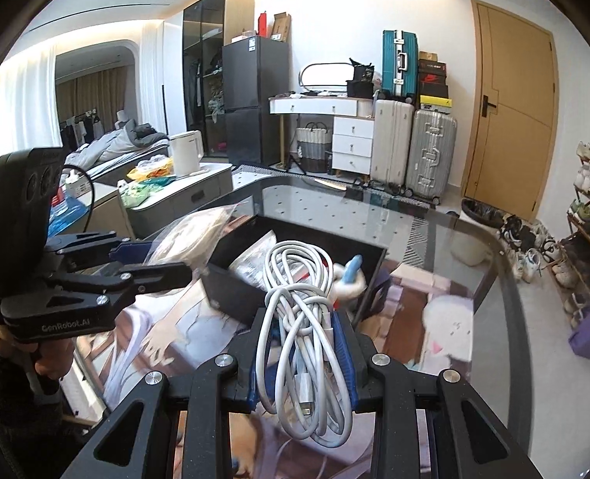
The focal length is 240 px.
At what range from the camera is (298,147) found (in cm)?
225.0

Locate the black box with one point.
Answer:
(228, 287)

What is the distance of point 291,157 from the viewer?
2410mm

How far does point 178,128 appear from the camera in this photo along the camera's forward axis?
8.976 ft

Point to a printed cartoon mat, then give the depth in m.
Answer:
[166,338], 0.228 m

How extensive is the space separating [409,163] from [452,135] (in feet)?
1.420

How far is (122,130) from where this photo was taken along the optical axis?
4.944ft

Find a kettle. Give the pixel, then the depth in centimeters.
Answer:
(187, 152), 105.9 centimeters

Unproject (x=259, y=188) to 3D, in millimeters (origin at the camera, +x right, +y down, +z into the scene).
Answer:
(-102, -149, 676)

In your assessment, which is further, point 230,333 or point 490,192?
point 490,192

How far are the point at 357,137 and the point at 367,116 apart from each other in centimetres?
20.2

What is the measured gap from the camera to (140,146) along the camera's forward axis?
1526mm

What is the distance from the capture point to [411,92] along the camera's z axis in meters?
1.404

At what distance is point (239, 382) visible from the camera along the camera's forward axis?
0.070 metres

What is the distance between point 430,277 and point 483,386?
0.187 m

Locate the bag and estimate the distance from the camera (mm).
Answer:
(189, 237), 163 mm

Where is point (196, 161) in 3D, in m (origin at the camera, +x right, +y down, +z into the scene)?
(-0.514, -0.412, 1.121)

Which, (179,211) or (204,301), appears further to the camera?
(179,211)

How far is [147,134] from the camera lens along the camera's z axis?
5.349 ft

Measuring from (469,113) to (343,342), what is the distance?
2414 mm

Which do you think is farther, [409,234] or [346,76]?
[346,76]
